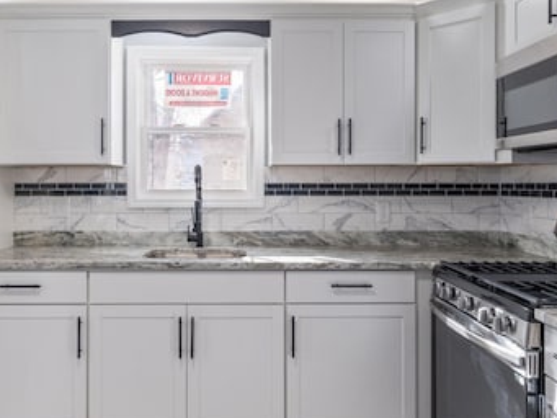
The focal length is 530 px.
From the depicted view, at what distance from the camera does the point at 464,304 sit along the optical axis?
2.16 meters

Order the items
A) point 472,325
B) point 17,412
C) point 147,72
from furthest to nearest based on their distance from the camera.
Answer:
point 147,72
point 17,412
point 472,325

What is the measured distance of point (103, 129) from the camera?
271 cm

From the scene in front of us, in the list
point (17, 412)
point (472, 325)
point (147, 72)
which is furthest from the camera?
point (147, 72)

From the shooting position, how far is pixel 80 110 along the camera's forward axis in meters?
2.69

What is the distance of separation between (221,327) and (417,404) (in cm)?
97

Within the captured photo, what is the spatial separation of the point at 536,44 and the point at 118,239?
232 cm

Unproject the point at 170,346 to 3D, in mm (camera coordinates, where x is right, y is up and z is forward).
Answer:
(-507, -635, 2481)

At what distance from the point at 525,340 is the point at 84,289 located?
5.92 feet

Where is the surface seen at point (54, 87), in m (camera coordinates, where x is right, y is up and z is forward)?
(-1.19, 0.65, 2.67)

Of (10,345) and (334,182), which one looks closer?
(10,345)

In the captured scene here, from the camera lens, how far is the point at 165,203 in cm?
306

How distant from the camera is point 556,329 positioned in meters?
1.64

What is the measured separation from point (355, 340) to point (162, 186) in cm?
138

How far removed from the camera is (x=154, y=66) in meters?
3.00

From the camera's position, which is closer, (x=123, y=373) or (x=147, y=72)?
(x=123, y=373)

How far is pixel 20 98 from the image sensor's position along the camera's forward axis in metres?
2.65

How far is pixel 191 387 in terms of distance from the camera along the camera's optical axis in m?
2.50

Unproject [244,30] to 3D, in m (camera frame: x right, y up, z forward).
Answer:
(-0.20, 1.01, 2.88)

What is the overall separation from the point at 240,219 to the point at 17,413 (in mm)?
1491

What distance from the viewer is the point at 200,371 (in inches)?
98.5

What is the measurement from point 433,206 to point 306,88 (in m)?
1.05

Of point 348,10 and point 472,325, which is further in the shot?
point 348,10
